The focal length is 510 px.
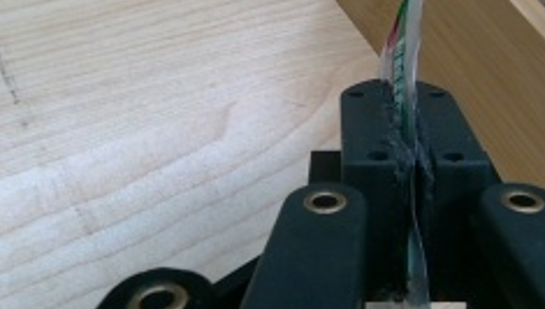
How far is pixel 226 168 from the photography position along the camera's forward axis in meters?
0.197

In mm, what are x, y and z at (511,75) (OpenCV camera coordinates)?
(88, -29, 173)

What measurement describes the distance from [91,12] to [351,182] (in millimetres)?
175

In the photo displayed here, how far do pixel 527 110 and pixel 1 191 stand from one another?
0.183m

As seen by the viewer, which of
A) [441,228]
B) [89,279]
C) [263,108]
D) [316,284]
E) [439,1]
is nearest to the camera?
[316,284]

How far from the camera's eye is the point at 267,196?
194mm

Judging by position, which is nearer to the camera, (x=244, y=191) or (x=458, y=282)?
(x=458, y=282)

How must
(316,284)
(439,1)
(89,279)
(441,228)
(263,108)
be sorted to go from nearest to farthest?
(316,284), (441,228), (89,279), (439,1), (263,108)

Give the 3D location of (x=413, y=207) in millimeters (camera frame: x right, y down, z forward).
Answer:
(25, 10, 88)

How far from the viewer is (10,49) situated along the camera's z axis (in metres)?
0.208

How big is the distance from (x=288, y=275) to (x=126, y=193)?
13.3 cm

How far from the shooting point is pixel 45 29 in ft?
0.705

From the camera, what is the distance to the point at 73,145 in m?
0.192

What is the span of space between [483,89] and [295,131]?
7.8 cm

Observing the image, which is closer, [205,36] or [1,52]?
[1,52]

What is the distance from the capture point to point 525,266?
5.9cm

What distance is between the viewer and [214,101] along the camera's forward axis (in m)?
0.211

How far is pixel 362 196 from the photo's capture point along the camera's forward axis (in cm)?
7.8

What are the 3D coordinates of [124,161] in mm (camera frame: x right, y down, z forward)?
(-52, 2, 192)

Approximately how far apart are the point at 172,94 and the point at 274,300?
160mm

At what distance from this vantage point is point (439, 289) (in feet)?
0.282

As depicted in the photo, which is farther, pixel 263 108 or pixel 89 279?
pixel 263 108

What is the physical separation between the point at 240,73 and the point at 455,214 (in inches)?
5.95
